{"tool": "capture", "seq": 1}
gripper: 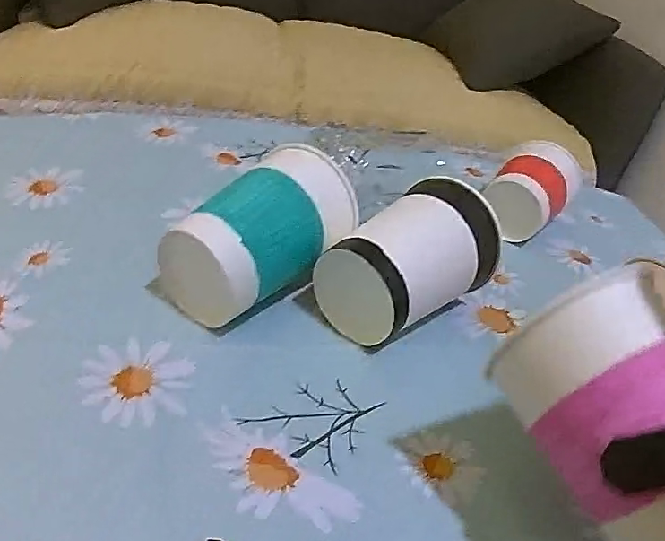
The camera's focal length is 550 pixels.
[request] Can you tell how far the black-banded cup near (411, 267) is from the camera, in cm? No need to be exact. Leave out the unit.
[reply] 27
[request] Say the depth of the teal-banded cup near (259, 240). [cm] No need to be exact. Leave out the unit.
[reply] 26
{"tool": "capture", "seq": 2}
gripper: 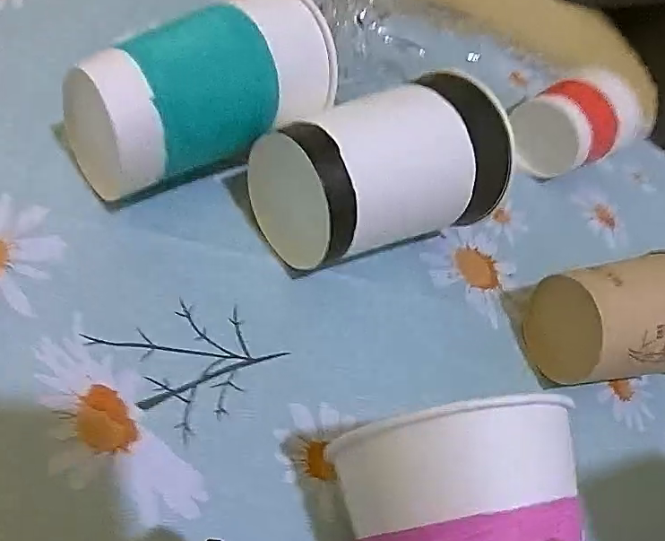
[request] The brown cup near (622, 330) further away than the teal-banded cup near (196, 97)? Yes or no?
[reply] Yes
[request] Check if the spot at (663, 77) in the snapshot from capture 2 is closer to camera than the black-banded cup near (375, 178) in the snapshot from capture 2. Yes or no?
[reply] No
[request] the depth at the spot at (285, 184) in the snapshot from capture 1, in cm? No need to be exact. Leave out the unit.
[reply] 28
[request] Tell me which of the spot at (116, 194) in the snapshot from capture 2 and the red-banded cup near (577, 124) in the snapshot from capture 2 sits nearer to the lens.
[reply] spot at (116, 194) in the snapshot from capture 2
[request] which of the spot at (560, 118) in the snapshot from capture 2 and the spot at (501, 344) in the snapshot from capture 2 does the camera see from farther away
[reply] spot at (560, 118) in the snapshot from capture 2
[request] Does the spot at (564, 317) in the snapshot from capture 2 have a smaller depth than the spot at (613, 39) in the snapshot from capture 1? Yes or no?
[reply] Yes
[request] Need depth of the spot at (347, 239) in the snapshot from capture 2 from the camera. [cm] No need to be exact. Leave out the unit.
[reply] 20
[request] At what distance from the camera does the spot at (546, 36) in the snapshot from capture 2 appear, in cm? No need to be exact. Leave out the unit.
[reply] 74
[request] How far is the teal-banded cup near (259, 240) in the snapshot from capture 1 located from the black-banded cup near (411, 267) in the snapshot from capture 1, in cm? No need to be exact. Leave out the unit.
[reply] 7
